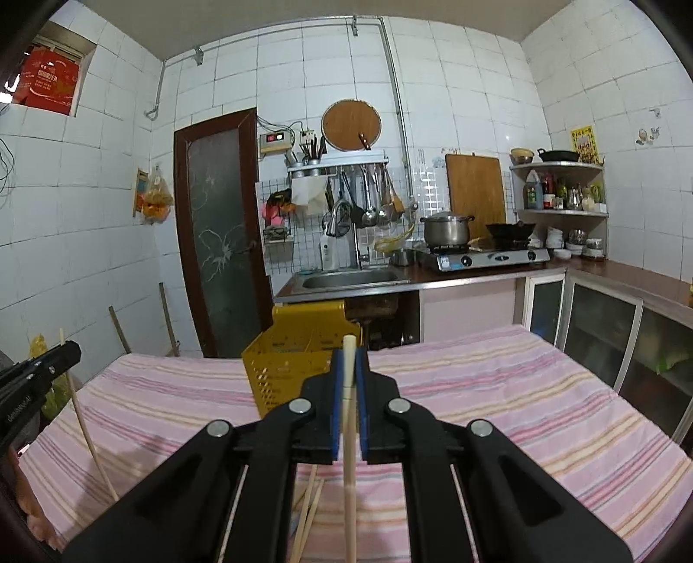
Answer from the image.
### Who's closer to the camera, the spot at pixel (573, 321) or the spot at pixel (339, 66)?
the spot at pixel (573, 321)

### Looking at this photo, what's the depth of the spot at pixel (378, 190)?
about 1.50 meters

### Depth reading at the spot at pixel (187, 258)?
about 1.63 meters

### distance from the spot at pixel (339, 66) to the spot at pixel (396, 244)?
about 1.30 meters

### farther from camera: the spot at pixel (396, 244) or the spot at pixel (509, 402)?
the spot at pixel (396, 244)

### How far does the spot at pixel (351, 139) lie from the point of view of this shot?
about 1.48 meters

